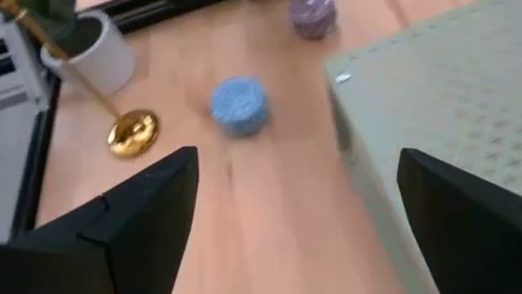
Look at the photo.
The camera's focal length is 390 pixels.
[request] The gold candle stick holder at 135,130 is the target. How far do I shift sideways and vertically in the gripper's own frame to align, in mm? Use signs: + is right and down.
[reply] (-170, 146)
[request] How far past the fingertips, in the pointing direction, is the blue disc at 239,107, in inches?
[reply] 11.4
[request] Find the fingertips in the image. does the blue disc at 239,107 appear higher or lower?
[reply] higher
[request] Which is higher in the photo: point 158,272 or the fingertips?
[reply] the fingertips
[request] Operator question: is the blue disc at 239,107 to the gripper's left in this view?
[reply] yes
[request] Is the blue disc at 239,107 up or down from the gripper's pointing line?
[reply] down
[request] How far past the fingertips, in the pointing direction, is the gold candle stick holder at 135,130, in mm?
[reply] 335
